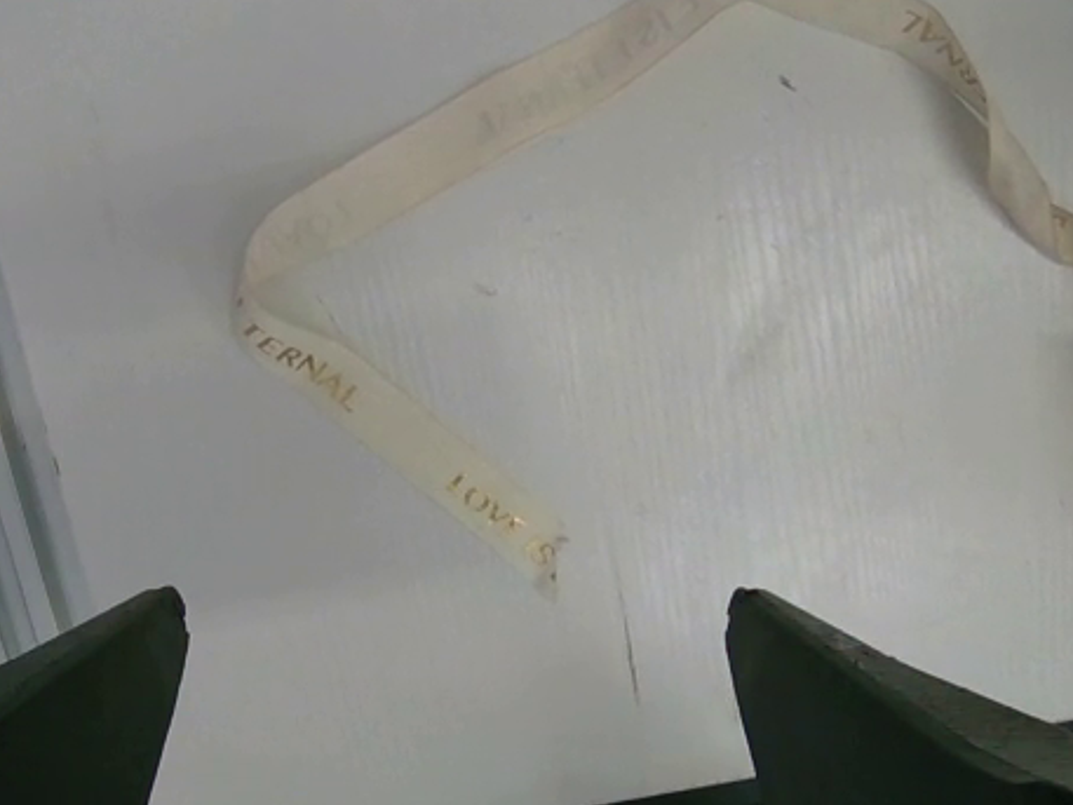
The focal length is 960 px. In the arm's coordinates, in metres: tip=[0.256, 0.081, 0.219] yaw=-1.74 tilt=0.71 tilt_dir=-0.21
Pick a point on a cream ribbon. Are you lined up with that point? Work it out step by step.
Cream ribbon: pixel (564, 80)
Spot straight below the gripper: (453, 448)
Gap right in the picture ≈ 0.039 m
Gap up in the picture ≈ 0.130 m
Picture right, in the arm's axes = (cos(yaw), sin(yaw)) = (cos(-1.74), sin(-1.74)) = (-0.168, -0.986)
Picture up, in the arm's axes = (-sin(yaw), cos(yaw)) = (0.986, -0.168)
Move = gap right × picture right + gap up × picture up = 0.039 × (-0.168, -0.986) + 0.130 × (0.986, -0.168) = (0.122, -0.060) m
Goal = tip + move = (0.256, 0.081) + (0.122, -0.060) = (0.378, 0.021) m
Length of the move = √(0.122² + (-0.060)²) = 0.136 m
Lined up (within 0.02 m)? 0.136 ≥ 0.02, so no
